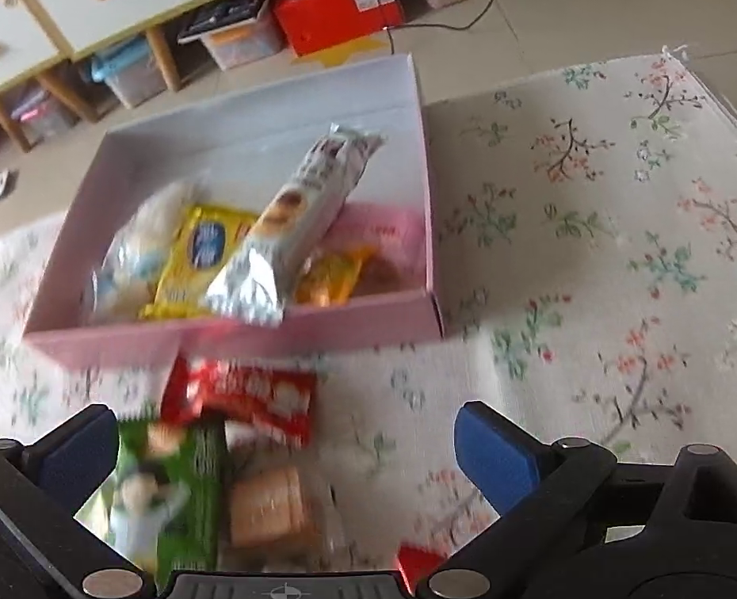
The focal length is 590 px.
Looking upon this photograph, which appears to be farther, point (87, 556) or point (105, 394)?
point (105, 394)

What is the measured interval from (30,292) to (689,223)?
46.4cm

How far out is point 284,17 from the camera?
1.009 m

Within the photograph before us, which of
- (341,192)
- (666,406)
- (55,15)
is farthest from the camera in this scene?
(55,15)

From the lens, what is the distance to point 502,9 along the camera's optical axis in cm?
98.4

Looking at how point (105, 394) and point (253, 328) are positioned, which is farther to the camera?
point (105, 394)

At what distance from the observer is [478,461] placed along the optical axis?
0.399 feet

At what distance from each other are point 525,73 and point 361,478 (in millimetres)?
796

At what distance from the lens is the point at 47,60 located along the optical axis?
1018 millimetres

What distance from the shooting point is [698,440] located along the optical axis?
0.233 metres

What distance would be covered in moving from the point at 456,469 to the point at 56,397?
0.849ft

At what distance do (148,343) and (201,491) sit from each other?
102 millimetres

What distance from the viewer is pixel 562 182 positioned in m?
0.335

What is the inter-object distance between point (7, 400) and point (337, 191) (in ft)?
0.899

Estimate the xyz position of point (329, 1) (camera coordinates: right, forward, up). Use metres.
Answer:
(-0.060, 0.988, 0.544)

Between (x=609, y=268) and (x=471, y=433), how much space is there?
0.205 metres

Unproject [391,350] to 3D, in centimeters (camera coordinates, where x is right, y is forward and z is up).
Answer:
(1.2, 30.7, -2.6)

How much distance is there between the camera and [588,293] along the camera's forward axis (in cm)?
29.2

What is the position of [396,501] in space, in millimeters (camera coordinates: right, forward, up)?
(15, 262, -93)

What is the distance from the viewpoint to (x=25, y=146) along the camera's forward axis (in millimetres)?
1232

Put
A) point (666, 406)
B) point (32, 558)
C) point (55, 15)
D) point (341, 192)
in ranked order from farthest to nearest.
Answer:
point (55, 15)
point (341, 192)
point (666, 406)
point (32, 558)

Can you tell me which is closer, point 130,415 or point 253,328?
point 253,328

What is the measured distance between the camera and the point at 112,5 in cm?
94.1
